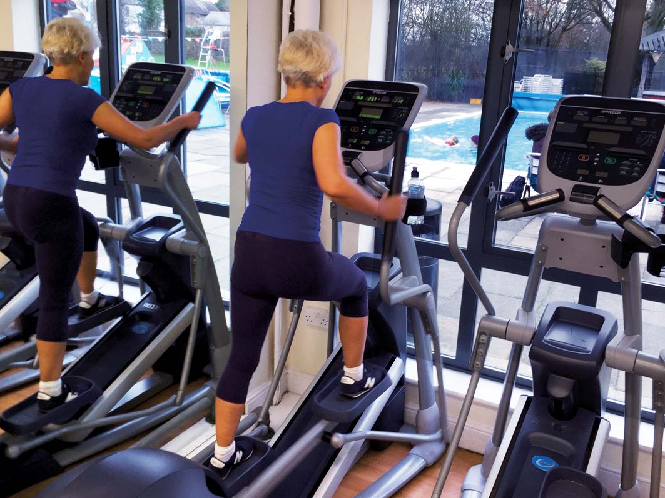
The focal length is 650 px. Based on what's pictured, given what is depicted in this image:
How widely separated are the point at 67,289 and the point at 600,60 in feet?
7.85

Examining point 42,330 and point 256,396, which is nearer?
point 42,330

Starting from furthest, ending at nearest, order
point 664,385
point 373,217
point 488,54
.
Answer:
1. point 488,54
2. point 373,217
3. point 664,385

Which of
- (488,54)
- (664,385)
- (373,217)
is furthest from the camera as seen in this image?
(488,54)

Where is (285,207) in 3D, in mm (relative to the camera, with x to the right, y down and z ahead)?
(-147, -130, 2028)

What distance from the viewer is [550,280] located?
9.90 ft

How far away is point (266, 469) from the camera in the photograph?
7.32 feet

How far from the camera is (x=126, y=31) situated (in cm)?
282

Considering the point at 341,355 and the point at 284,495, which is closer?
the point at 284,495

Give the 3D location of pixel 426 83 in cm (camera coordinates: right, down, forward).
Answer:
(46, -80, 312)

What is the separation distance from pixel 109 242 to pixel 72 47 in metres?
1.07

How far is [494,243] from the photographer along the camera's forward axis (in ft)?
10.2

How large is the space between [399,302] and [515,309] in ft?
4.75

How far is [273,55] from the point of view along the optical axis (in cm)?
294

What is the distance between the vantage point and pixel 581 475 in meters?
2.12

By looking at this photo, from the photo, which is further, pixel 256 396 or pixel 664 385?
pixel 256 396

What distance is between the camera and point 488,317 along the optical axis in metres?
2.27

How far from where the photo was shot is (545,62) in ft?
9.19

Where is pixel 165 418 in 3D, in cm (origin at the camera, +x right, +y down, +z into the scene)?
(-77, 79, 300)

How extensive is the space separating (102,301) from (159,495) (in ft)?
5.71

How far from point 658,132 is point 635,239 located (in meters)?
0.35

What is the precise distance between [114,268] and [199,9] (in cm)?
132

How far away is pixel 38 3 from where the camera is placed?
259cm
